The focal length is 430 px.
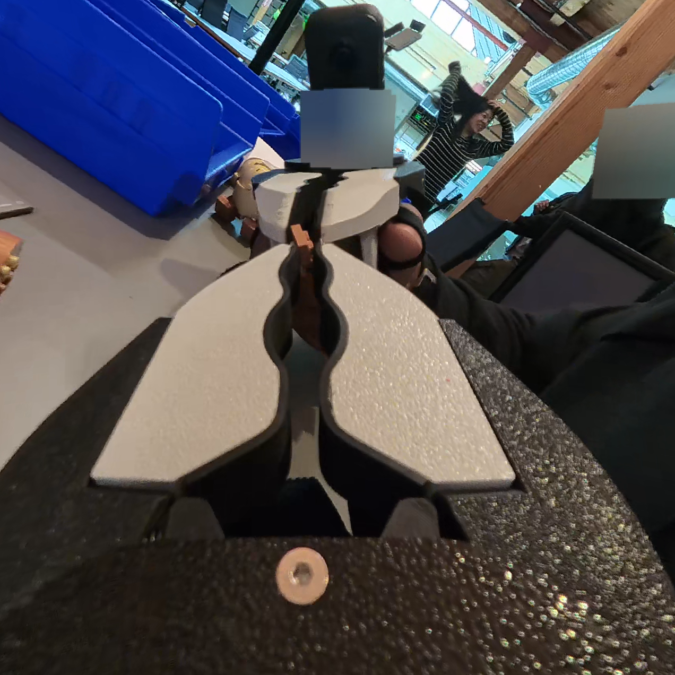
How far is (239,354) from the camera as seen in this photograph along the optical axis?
3.34 inches

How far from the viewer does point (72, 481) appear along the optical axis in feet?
0.207

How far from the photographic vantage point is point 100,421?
71 mm

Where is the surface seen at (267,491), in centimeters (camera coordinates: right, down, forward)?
(-1.3, 2.6, 7.8)

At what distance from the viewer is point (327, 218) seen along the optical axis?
15.1 centimetres

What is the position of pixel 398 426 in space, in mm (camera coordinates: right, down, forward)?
(10, 14, 74)

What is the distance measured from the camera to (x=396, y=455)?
0.070 meters

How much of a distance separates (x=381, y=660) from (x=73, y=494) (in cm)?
4.5

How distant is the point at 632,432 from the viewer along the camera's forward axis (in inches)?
10.87

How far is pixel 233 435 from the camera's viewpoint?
0.071 m

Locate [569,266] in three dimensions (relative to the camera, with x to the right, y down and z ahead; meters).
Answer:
(0.452, -0.150, 0.869)

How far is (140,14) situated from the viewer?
388 millimetres

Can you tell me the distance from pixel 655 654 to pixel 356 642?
33mm

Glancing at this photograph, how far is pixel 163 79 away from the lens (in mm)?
245

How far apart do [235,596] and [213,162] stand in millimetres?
341

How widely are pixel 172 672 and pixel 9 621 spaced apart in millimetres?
19
